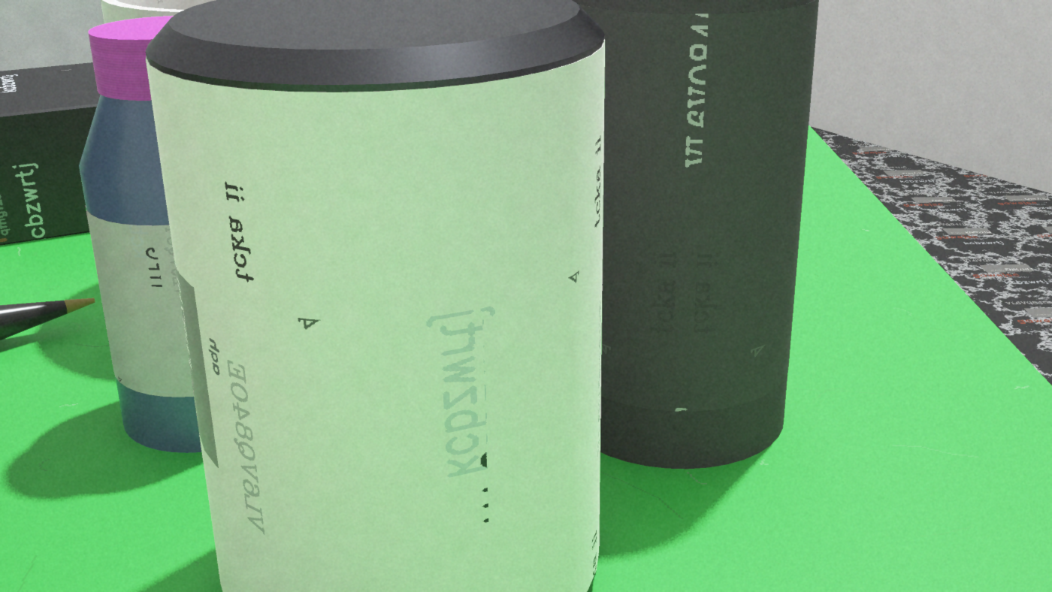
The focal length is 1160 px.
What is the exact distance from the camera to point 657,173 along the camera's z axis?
0.785ft

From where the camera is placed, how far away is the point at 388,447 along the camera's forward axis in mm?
179

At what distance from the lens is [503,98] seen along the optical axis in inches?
6.46

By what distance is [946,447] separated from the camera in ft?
0.894

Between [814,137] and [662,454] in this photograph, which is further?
[814,137]

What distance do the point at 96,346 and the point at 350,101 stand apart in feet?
0.668

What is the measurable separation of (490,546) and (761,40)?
0.370 feet

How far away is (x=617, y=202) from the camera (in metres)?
0.246

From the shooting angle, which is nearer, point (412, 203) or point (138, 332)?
point (412, 203)

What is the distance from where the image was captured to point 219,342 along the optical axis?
0.182 metres

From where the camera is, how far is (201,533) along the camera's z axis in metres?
0.244

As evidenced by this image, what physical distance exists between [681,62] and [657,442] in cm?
8.7

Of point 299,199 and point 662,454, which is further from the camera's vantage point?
point 662,454

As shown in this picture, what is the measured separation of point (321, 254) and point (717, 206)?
102mm

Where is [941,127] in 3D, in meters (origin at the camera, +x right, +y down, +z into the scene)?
(1.301, -0.529, 3.629)

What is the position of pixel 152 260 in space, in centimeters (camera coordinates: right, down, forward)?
(-8.3, -0.8, 25.6)

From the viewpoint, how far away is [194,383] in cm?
19.7

